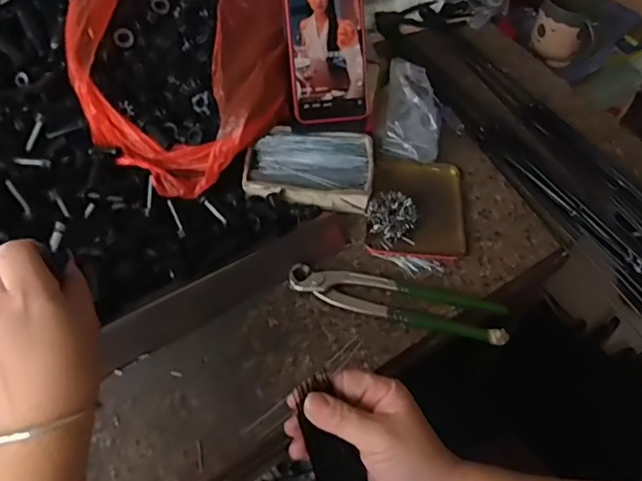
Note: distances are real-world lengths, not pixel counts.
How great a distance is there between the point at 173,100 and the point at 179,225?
0.124m

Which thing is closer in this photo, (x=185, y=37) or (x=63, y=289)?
(x=63, y=289)

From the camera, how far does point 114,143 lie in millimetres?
515

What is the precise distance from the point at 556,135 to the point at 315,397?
443 mm

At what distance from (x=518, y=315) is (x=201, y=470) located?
2.993 feet

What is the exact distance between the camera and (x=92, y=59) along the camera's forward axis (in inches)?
19.49

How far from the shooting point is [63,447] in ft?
1.074

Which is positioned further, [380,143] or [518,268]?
[380,143]

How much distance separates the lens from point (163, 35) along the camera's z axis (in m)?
0.518

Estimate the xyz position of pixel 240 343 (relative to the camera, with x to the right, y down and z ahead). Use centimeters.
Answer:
(-6.3, 8.3, 48.0)

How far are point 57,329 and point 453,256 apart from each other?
0.347 m

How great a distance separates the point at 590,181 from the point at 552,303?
0.817 metres

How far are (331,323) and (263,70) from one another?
24.7cm

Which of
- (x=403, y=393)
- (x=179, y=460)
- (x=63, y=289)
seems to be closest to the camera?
(x=63, y=289)

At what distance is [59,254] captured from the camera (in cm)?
36.2

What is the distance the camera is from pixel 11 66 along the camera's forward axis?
1.876 feet

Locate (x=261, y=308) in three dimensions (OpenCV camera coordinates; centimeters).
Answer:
(-5.0, 5.7, 50.1)

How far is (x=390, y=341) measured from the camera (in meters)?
0.479

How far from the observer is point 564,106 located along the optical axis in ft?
2.204

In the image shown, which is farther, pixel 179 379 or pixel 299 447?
pixel 179 379

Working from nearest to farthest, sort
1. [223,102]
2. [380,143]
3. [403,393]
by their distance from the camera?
[403,393] → [223,102] → [380,143]

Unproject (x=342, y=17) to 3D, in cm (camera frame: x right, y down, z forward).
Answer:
(2.3, -22.8, 51.5)

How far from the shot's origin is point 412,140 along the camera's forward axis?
56.7 cm
